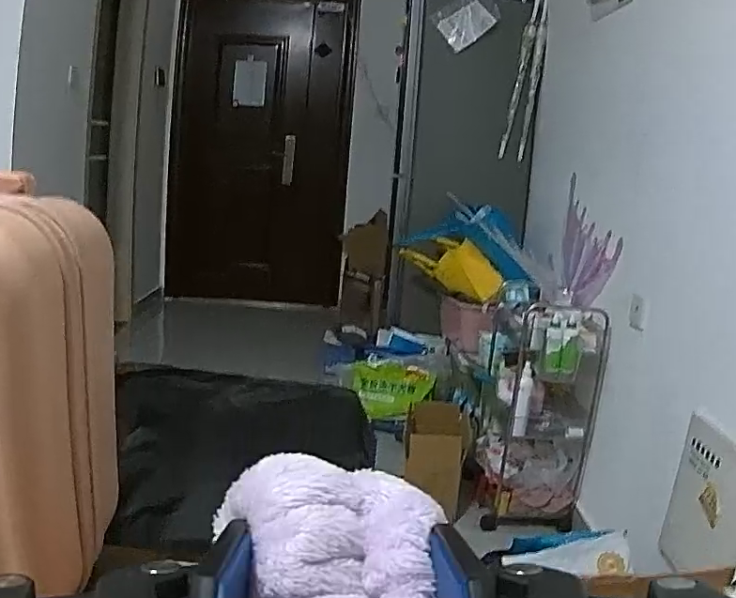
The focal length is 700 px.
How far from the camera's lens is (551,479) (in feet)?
6.461

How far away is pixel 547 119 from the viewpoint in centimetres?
265.7

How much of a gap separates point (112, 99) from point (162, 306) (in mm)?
1458

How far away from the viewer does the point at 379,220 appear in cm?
431.6

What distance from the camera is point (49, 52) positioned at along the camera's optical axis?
250.0 centimetres

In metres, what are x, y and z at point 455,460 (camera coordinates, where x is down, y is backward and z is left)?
(0.461, -1.979, -0.255)

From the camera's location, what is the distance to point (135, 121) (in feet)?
12.149

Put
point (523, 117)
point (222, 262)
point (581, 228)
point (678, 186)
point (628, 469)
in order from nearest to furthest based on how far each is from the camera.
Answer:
1. point (678, 186)
2. point (628, 469)
3. point (581, 228)
4. point (523, 117)
5. point (222, 262)

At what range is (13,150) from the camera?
2.319 m

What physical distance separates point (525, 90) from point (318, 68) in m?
2.012

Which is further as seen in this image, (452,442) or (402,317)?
(402,317)

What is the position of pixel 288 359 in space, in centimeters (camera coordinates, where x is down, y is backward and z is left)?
(30.6, -359.4, 40.7)

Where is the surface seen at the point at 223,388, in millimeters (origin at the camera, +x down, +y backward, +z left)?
(147, -1154, 241)

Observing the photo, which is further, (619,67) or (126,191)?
(126,191)

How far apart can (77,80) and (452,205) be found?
1748 mm

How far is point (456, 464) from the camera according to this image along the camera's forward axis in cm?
197.9

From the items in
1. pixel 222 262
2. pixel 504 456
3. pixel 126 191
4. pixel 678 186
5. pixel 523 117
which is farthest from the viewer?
pixel 222 262

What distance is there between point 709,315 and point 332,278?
3506 millimetres

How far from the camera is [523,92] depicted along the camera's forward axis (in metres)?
2.783

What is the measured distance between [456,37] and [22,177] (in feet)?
8.660

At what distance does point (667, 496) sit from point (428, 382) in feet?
4.058

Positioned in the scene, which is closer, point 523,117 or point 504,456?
point 504,456

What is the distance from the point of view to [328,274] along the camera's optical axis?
15.485 feet
